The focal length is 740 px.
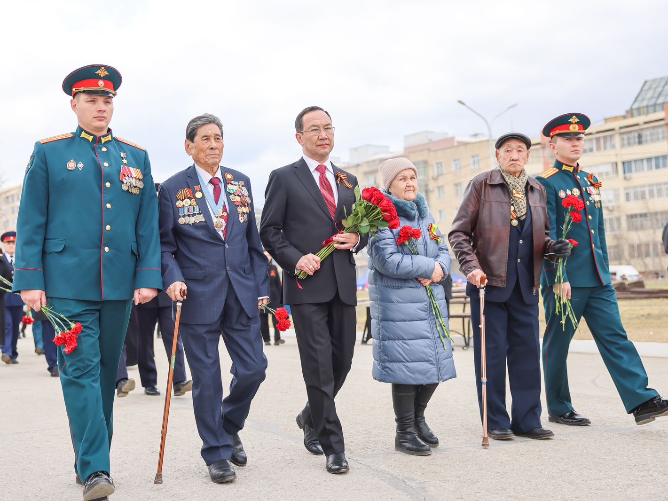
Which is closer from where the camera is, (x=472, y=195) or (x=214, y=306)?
(x=214, y=306)

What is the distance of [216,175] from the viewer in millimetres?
5282

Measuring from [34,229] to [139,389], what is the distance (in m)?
5.31

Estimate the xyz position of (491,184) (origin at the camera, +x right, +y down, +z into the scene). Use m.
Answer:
(1.27, -0.53, 6.00)

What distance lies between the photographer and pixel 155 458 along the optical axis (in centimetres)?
530

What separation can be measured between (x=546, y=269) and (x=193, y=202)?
3096 mm

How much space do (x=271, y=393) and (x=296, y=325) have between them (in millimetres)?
3360

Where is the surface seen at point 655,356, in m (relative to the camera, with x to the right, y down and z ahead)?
(4.55, 1.50, 10.57)

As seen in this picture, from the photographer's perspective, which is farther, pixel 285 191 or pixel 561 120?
pixel 561 120

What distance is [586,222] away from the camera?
6318mm

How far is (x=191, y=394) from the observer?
28.8 ft

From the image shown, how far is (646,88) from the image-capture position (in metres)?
74.7

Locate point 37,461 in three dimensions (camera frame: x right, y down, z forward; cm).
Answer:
(-216, 153, 536)

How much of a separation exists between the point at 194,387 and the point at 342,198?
1.71 m

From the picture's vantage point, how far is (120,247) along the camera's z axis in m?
4.62

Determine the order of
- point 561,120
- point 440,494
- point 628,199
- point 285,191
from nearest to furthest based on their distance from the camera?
1. point 440,494
2. point 285,191
3. point 561,120
4. point 628,199

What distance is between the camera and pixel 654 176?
67.3 m

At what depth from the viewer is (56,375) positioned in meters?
11.0

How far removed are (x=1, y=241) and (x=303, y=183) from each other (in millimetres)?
9862

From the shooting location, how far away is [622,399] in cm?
591

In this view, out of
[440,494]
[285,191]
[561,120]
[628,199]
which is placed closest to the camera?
[440,494]

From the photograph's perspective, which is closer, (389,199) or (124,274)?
(124,274)

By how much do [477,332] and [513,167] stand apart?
1371 mm
